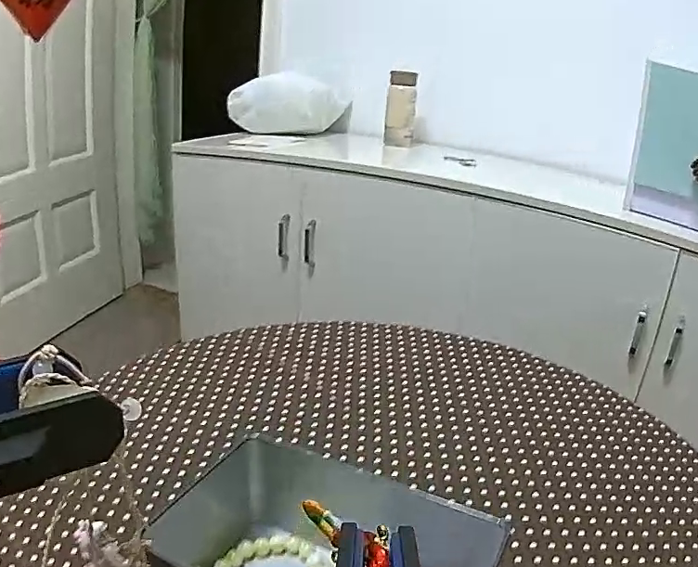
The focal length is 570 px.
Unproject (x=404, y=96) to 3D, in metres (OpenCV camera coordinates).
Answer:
(0.131, -0.469, 1.375)

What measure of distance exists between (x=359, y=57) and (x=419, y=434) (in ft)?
4.530

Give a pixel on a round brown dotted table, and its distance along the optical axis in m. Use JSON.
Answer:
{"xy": [607, 539], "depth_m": 0.302}

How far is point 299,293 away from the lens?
50.16 inches

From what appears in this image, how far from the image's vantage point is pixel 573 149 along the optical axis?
1.327 metres

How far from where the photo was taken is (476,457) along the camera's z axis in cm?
37.9

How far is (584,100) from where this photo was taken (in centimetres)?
127.3

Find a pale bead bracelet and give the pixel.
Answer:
(273, 548)

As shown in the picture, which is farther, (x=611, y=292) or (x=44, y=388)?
(x=611, y=292)

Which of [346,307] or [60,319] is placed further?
[60,319]

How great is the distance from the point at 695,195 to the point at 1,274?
1997 millimetres

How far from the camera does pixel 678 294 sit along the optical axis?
85.6cm

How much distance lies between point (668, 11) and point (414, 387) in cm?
119.5

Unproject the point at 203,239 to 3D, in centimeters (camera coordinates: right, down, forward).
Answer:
(-35.4, -11.5, 138.1)

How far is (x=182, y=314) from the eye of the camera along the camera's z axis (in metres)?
1.499

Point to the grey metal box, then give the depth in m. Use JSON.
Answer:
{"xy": [240, 478], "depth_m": 0.282}

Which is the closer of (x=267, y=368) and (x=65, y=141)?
(x=267, y=368)

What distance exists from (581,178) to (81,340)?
1769 millimetres

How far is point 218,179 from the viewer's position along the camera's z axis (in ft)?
4.267

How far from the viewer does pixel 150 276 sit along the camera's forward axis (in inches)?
100.39
